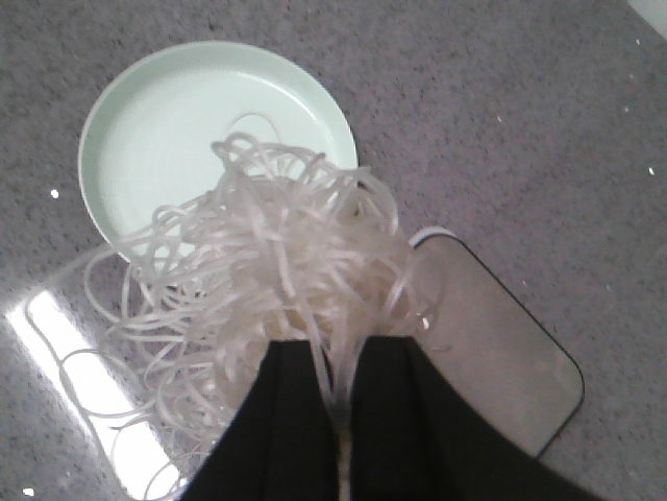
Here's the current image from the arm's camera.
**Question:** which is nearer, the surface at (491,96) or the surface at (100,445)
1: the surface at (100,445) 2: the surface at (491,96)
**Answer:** 1: the surface at (100,445)

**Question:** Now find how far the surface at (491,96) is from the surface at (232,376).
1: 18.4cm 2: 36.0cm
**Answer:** 2: 36.0cm

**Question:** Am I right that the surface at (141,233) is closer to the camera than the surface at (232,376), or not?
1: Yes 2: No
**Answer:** 2: No

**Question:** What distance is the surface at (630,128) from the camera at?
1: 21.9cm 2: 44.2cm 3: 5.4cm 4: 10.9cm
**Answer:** 2: 44.2cm

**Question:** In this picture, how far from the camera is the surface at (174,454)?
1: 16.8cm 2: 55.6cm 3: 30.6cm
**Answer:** 3: 30.6cm

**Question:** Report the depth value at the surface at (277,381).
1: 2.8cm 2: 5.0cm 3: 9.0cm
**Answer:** 3: 9.0cm

